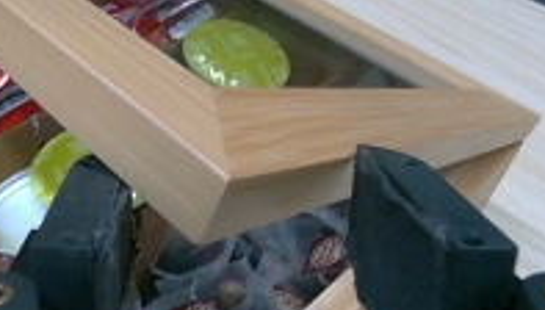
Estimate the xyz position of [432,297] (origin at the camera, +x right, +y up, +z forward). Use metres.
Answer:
(0.019, -0.017, 0.075)

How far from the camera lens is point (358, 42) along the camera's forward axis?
300 mm

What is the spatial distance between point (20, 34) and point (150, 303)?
0.137m

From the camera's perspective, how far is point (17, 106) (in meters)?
0.261

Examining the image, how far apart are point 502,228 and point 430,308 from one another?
0.929 feet

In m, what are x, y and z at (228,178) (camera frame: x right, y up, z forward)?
(-0.006, -0.003, 0.081)

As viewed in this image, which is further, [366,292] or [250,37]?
[250,37]

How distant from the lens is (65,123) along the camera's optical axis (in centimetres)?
9.7

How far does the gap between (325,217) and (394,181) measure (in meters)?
0.157

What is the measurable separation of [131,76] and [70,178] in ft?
0.064

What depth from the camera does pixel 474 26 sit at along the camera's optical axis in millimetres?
478

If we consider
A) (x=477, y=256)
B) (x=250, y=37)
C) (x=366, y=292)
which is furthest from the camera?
(x=250, y=37)

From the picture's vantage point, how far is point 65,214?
0.075 metres

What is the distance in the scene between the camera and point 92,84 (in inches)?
3.59

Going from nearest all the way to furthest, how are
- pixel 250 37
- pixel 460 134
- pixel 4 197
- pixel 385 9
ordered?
pixel 460 134, pixel 4 197, pixel 250 37, pixel 385 9

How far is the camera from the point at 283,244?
0.828 ft

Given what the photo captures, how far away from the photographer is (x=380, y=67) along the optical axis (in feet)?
0.972

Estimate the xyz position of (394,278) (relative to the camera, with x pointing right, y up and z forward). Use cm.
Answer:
(1.6, -1.7, 8.5)

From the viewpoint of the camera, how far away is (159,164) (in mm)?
86

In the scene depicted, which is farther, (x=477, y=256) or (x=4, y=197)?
(x=4, y=197)

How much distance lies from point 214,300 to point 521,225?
0.199 metres

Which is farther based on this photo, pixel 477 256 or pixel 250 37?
pixel 250 37

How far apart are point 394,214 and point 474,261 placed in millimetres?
15
